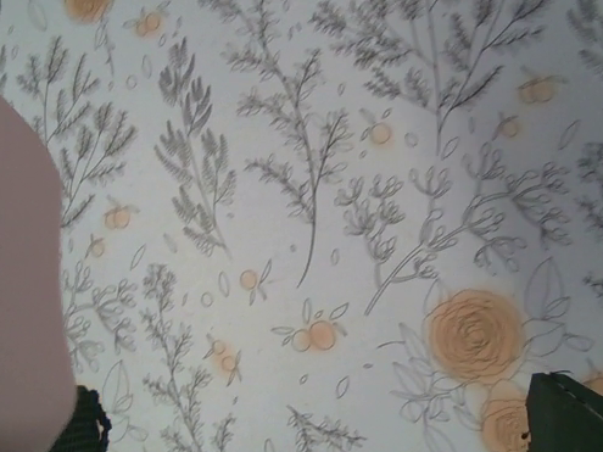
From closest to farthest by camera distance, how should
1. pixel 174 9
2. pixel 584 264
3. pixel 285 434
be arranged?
pixel 584 264 < pixel 285 434 < pixel 174 9

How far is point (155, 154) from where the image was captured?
25.9 centimetres

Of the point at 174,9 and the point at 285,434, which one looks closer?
the point at 285,434

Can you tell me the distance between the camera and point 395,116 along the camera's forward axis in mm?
231

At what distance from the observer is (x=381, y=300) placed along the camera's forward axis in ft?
0.75

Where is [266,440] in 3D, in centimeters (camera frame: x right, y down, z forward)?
(-1.6, 9.7, 23.7)

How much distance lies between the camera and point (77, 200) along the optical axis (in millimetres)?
268

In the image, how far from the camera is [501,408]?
21.4cm

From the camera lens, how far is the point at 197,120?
0.26m

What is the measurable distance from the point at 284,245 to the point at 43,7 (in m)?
0.19

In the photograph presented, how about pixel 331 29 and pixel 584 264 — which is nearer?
pixel 584 264

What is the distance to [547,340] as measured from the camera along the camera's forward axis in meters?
0.21

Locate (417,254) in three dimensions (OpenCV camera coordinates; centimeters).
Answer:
(5.0, 1.2, 22.6)

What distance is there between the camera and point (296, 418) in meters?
0.23

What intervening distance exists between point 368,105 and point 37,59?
181mm

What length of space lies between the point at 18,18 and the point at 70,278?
0.14 meters

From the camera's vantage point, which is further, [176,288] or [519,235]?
[176,288]

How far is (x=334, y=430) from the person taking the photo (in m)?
0.23

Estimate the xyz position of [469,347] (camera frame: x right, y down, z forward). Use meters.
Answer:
(0.071, 0.051, 0.218)

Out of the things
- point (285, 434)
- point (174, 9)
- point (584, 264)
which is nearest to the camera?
point (584, 264)

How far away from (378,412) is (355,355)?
2.6cm

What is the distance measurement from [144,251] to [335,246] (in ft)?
0.31

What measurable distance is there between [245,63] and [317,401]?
6.30 inches
